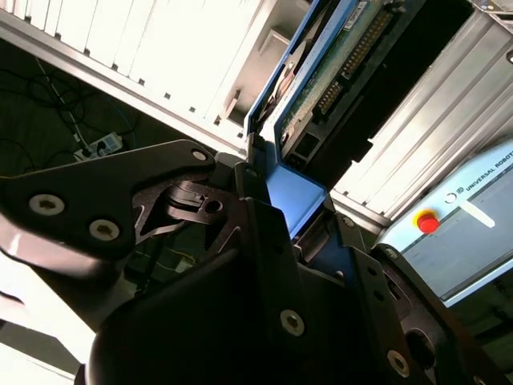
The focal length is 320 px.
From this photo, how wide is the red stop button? 2.9 cm
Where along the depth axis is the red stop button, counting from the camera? 48.3 cm
